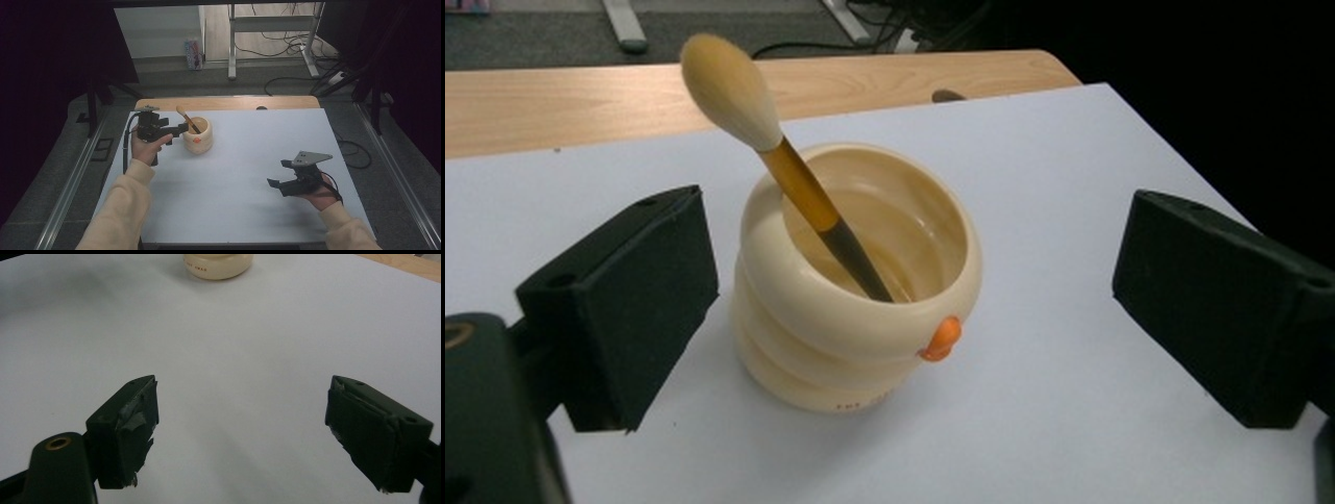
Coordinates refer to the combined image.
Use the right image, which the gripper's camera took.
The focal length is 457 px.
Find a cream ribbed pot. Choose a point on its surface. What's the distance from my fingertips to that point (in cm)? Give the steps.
Where the fingertips would meet: pixel (910, 232), depth ~ 10.8 cm
Cream ribbed pot: pixel (857, 305), depth ~ 16.0 cm
Ahead = object depth - fingertip depth = 16.0 - 10.8 = 5.2 cm
Right of the fingertips ~ -1.6 cm
Down from the fingertips ~ 2.3 cm
Straight-line distance = sqrt(ahead**2 + right**2 + down**2) = sqrt(5.2**2 + (-1.6)**2 + 2.3**2) = 5.9 cm
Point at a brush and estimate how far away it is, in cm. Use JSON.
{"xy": [781, 158], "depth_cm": 14.5}
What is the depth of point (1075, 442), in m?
0.27
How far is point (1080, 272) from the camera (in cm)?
36.2
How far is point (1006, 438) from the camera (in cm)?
25.7
